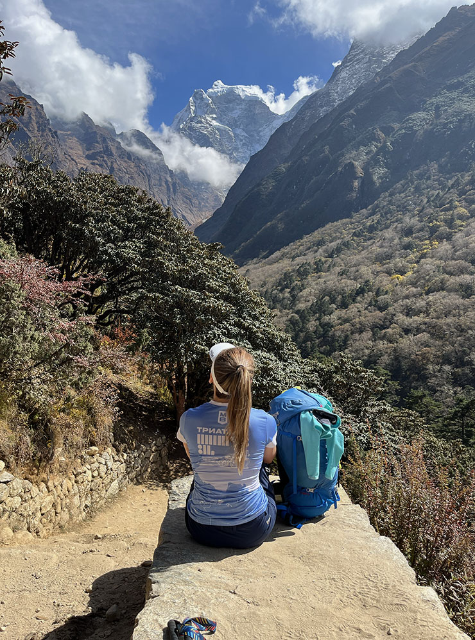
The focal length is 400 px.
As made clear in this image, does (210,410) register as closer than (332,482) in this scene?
Yes

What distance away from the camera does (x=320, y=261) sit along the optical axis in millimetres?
69438

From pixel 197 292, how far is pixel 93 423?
2.93 metres

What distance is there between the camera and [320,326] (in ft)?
148

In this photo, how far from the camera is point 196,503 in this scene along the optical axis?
7.48ft

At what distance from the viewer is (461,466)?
9.66 m

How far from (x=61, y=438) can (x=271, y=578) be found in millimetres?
3289

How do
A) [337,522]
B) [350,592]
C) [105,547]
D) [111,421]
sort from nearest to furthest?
[350,592] < [337,522] < [105,547] < [111,421]

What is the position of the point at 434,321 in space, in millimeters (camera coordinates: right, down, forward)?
(18915, 154, 38781)

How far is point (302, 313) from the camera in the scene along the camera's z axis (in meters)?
48.5

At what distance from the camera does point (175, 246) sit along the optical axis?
932 centimetres

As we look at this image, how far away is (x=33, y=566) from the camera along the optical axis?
9.89ft

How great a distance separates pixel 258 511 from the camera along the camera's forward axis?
2.27 m

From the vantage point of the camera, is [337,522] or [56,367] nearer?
[337,522]

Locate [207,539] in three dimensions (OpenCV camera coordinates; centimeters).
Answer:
(-17, 125, 229)

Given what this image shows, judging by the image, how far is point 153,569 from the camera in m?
2.10

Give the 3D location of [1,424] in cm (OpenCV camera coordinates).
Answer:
(-229, 101, 392)

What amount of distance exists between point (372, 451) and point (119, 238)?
22.7 ft

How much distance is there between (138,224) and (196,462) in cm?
801

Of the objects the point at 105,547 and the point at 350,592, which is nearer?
the point at 350,592

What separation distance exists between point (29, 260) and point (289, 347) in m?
5.35

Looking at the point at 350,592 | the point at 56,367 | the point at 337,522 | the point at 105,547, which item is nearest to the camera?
the point at 350,592

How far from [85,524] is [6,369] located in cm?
196
